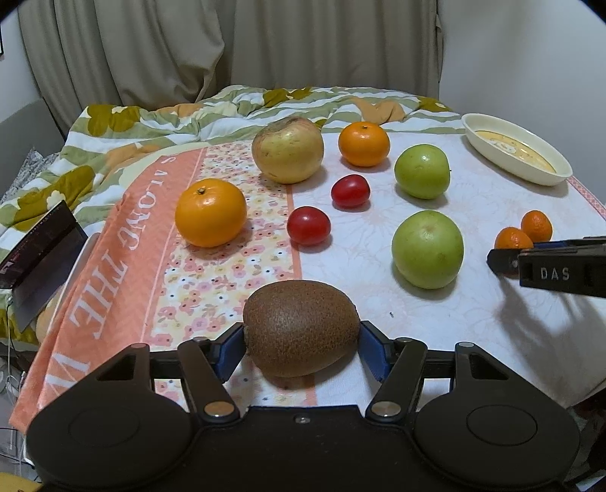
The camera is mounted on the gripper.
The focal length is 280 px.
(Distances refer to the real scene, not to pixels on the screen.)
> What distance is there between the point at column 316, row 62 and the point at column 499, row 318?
1472 mm
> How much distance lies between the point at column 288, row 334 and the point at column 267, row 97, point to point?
1162 mm
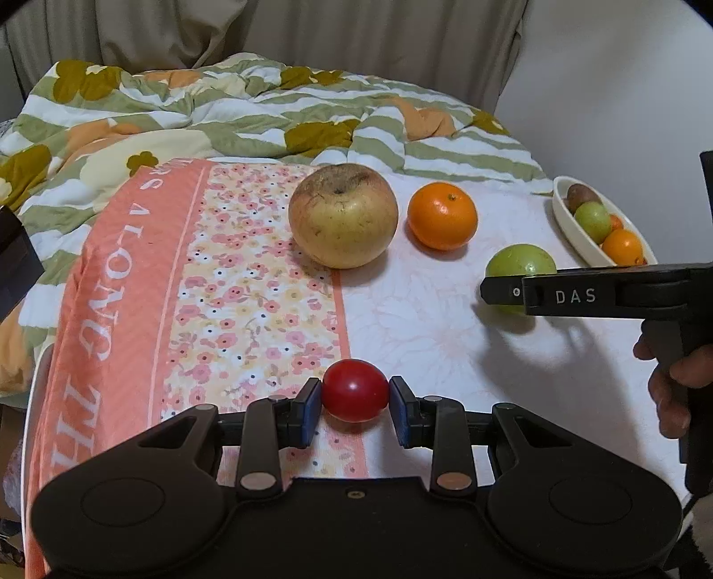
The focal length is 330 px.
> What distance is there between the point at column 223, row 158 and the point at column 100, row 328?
531 mm
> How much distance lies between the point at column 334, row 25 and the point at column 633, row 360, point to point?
1400 mm
